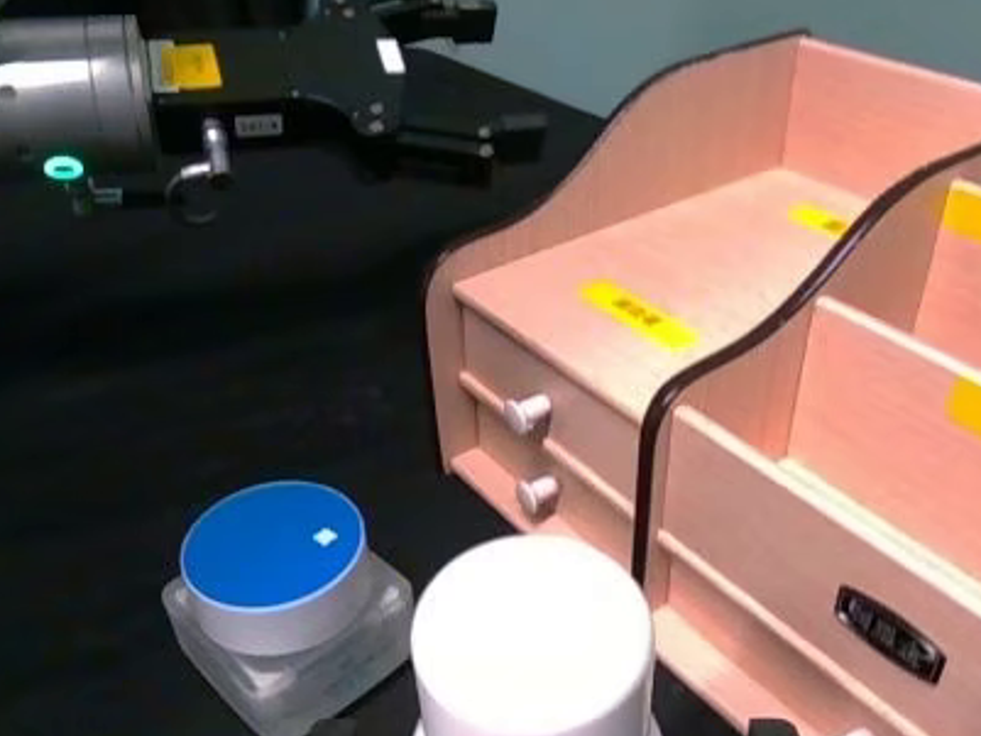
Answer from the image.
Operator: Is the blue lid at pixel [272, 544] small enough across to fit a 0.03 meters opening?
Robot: no
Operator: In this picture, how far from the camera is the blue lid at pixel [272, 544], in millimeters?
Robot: Roughly 283 millimeters.
